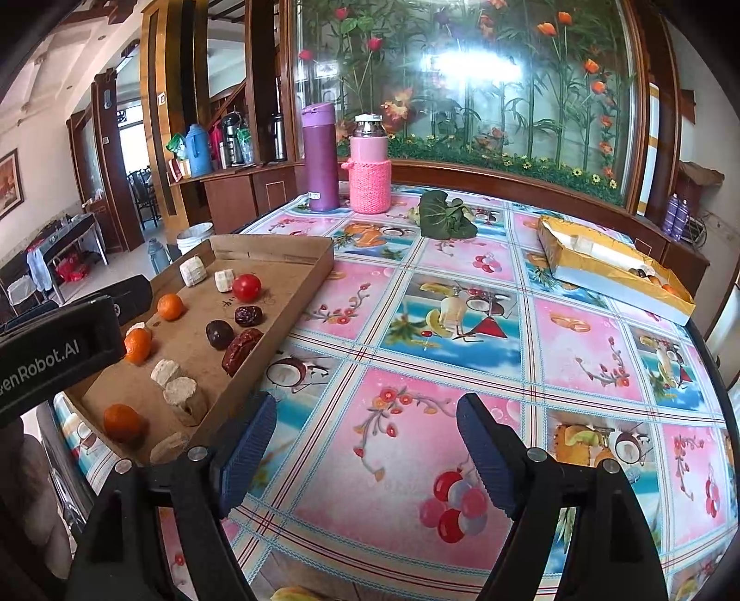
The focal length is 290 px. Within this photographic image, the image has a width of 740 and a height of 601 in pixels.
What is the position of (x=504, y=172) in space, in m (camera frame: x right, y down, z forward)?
(0.645, -0.680, 1.078)

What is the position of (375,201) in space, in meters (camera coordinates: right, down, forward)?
(0.017, -0.215, 0.487)

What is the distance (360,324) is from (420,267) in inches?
4.95

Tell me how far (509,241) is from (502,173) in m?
0.918

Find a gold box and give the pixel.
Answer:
(615, 268)

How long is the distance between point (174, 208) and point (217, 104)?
0.909 metres

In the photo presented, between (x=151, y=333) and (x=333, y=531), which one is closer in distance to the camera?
(x=333, y=531)

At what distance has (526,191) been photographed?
1.054 meters

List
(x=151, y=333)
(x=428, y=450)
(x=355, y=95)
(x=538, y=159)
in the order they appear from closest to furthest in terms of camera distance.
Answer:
(x=428, y=450), (x=151, y=333), (x=538, y=159), (x=355, y=95)

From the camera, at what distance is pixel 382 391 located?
20.4 cm

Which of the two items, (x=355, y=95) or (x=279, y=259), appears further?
(x=355, y=95)

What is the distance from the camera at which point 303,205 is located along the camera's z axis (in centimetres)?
56.1

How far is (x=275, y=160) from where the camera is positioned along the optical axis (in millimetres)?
1460

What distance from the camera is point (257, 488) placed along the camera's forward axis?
14.4 centimetres

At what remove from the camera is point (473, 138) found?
3.556 ft

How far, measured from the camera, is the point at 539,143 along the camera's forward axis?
97.3cm

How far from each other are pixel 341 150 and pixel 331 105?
1.022 m

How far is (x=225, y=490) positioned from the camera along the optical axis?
6.0 cm
